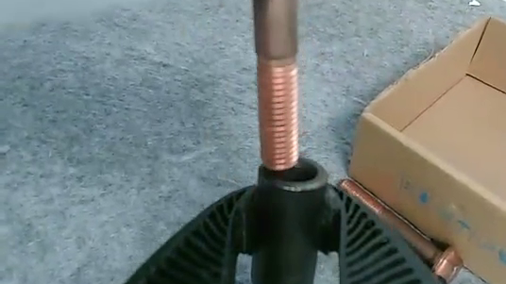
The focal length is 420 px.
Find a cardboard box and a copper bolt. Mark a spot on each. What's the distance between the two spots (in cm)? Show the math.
Cardboard box: pixel (481, 145), depth: about 28.0 cm
Copper bolt: pixel (446, 263), depth: about 20.3 cm
Difference across the image: about 6.9 cm
Depth difference = 28.0 - 20.3 = 7.7 cm
Total distance = sqrt(difference across the image^2 + depth difference^2) = sqrt(6.9^2 + 7.7^2) = 10.3 cm
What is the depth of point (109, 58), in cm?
31.6
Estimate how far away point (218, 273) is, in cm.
9.0
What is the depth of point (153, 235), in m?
0.217
